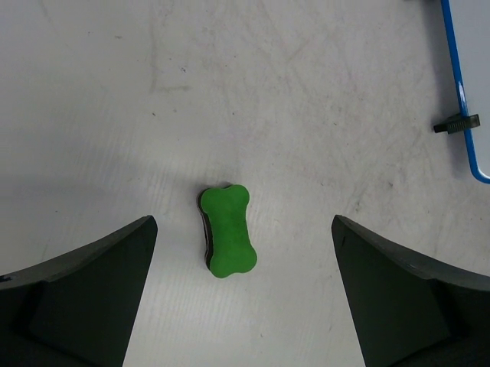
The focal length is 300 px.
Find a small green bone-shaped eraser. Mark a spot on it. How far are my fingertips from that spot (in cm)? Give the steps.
Where the fingertips would meet: pixel (243, 222), depth ≈ 14.9 cm
Small green bone-shaped eraser: pixel (227, 241), depth ≈ 23.4 cm
Forward = object depth - fingertip depth = 23.4 - 14.9 = 8.5 cm
Right of the fingertips ≈ -1.3 cm
Down from the fingertips ≈ 2.4 cm
Distance = √(forward² + right² + down²) = √(8.5² + (-1.3)² + 2.4²) = 8.9 cm
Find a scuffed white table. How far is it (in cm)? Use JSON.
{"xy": [115, 99], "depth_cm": 21.8}
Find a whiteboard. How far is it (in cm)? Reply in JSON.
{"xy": [463, 84], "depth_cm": 31.9}
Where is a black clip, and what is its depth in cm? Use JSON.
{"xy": [455, 122], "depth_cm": 32.2}
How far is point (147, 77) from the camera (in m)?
0.225
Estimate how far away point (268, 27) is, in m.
0.259
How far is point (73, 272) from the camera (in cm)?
8.1
